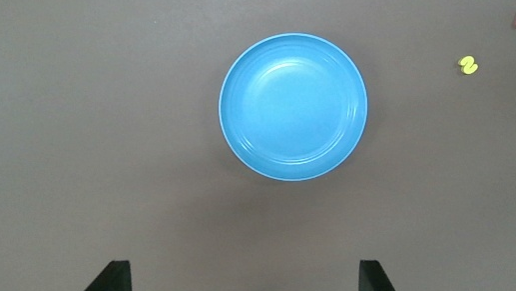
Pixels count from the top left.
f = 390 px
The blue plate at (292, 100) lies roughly 38 centimetres from the fingertips.
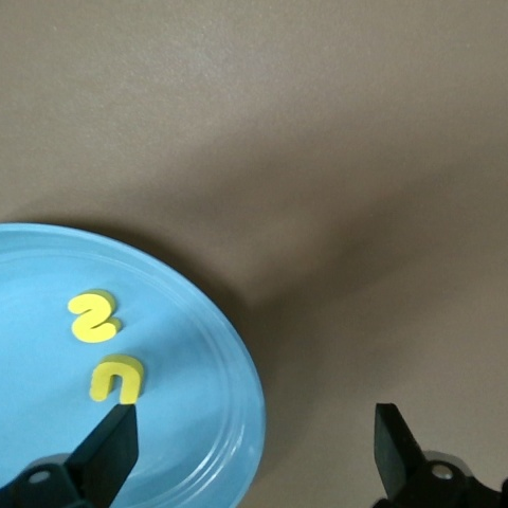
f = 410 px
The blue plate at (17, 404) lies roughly 13 centimetres from the fingertips.
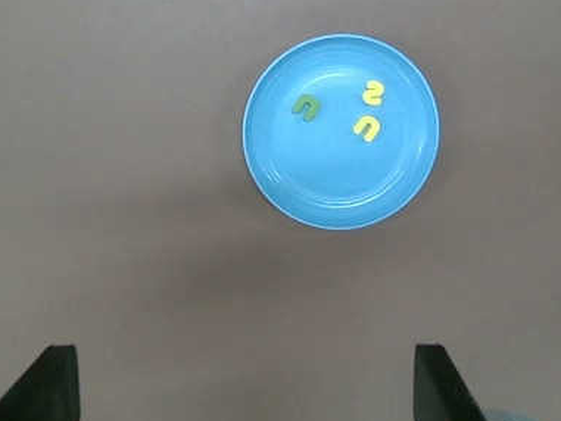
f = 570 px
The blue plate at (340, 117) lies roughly 44 centimetres from the fingertips.
